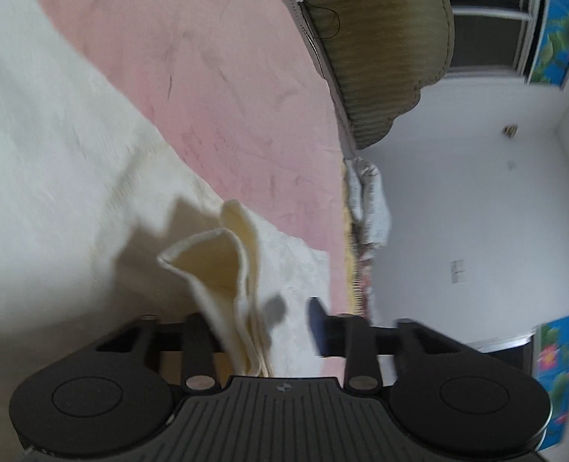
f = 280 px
So how far away from us is pixel column 301, row 217 in this picture, in centimeters? Digits only. 38.6
Find the depth of the bedspread at column 212, row 81. Measure in centimeters. Digits only. 20.6
How far off is the headboard at column 383, row 62 from whoever took this picture, in centimeters? Digits only. 132.3
Which lies at the greater depth: pixel column 149, row 291 or the pants at column 63, row 166? pixel column 149, row 291
whats closer to the camera pixel column 258, row 6 or pixel column 457, row 124 pixel column 258, row 6
Pixel column 446, row 108 and pixel column 365, row 13: which one is nearer to the camera? pixel column 365, row 13
depth from camera for pixel column 348, row 456
Measure in centimeters. Digits only. 3.8
